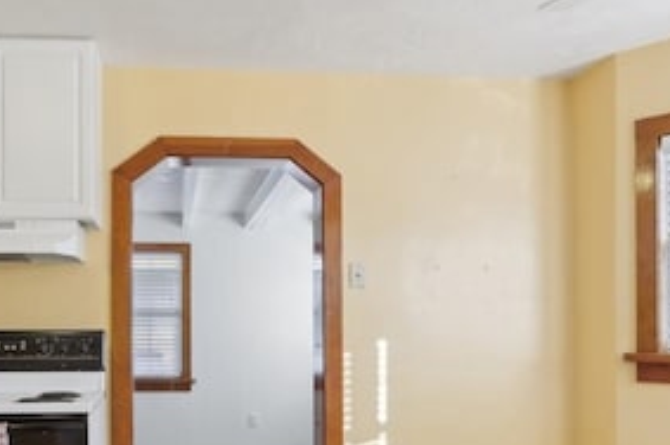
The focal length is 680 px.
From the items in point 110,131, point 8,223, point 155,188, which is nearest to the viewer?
point 8,223

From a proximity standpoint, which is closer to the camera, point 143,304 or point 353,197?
point 353,197

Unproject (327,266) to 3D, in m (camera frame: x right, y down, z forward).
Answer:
(-0.05, 0.22, 3.20)

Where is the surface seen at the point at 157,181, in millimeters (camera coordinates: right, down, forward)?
(-1334, -297, 4972)

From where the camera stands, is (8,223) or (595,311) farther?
(595,311)

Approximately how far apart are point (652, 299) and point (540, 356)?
21.8 inches

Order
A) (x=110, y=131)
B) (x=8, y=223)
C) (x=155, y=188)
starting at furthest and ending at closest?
(x=155, y=188) > (x=110, y=131) > (x=8, y=223)

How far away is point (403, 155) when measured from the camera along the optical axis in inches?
134

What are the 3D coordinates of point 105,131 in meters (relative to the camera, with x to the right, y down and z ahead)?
(-1.06, -0.41, 3.07)

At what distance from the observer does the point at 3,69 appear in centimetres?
266

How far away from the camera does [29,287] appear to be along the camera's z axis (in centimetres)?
285

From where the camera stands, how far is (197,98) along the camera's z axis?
319 cm

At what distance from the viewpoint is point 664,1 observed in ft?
9.33

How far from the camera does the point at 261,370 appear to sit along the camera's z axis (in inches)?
244

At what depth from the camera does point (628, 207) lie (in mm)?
3230

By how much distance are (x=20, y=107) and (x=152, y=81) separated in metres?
0.67

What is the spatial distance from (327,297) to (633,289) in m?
1.32

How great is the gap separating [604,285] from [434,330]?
2.51ft

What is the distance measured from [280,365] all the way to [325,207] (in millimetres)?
3351

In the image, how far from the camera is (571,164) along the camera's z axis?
3551 mm

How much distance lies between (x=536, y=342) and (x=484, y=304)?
1.04ft

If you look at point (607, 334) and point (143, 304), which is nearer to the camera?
point (607, 334)

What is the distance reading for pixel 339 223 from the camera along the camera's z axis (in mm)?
3258
